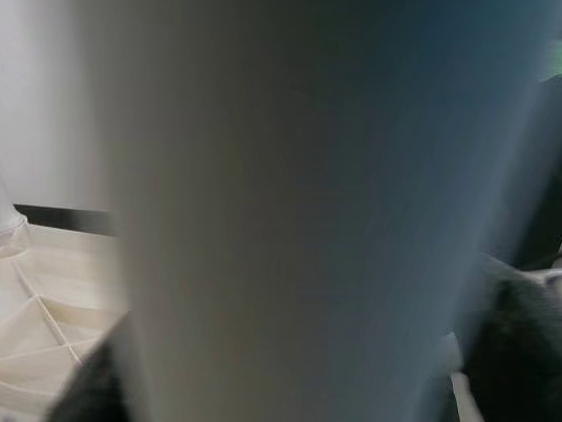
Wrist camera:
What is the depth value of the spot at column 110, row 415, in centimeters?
Depth: 6.4 centimeters.
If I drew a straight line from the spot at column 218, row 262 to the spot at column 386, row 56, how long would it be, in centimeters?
I'd say 3.8 centimeters.
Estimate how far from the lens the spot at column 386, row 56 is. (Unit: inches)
That's 2.1 inches.
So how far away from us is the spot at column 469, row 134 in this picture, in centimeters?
About 5.7 centimeters from the camera.
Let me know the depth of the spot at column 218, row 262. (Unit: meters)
Roughly 0.067 meters.
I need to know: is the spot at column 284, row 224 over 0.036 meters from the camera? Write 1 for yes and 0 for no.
1
